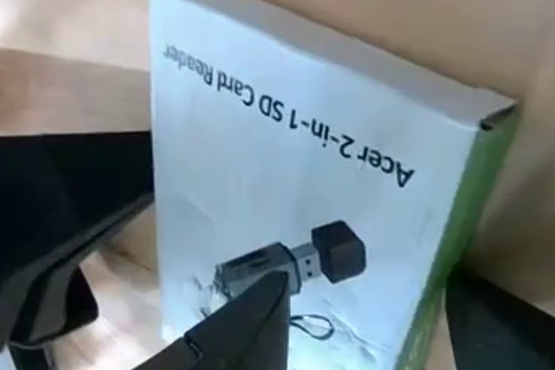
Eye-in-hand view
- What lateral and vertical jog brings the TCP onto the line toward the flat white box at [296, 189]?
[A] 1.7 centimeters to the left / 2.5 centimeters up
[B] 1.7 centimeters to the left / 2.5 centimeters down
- A
